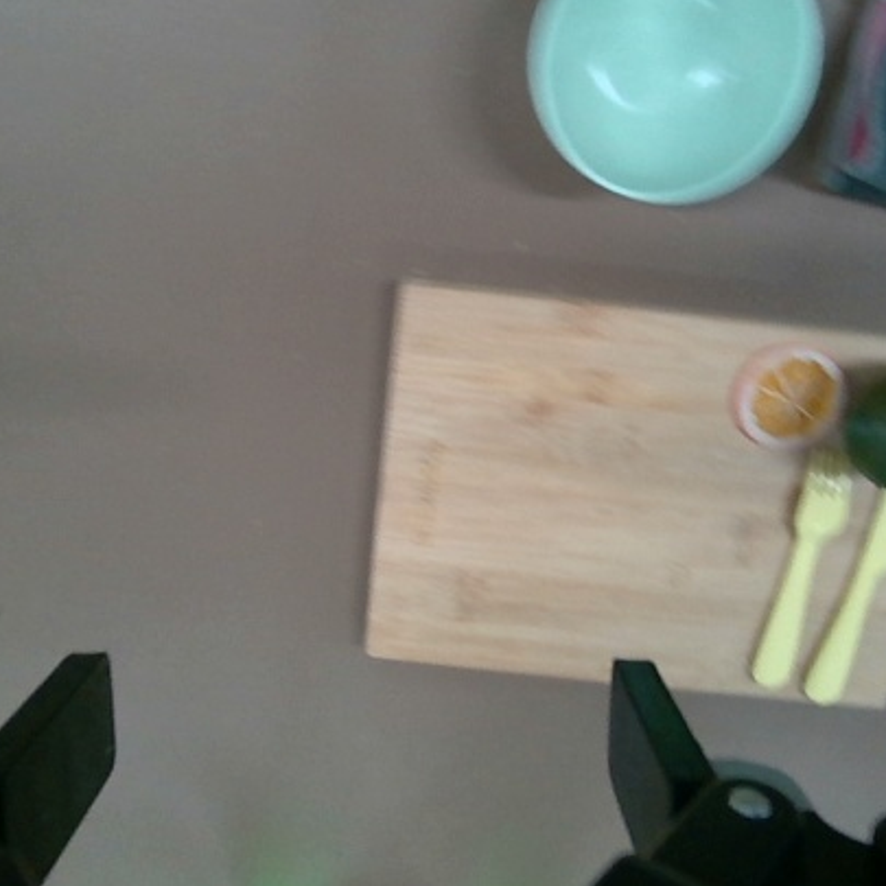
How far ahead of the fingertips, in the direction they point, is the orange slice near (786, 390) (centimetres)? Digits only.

29.4

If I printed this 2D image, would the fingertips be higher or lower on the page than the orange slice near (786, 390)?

lower

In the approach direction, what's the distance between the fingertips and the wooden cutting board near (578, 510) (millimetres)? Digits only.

319

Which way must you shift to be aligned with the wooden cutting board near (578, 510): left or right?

right

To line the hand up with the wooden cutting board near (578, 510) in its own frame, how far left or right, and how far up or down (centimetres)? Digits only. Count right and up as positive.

10.2, -5.8

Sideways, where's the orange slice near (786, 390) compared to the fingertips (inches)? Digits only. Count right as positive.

8.2

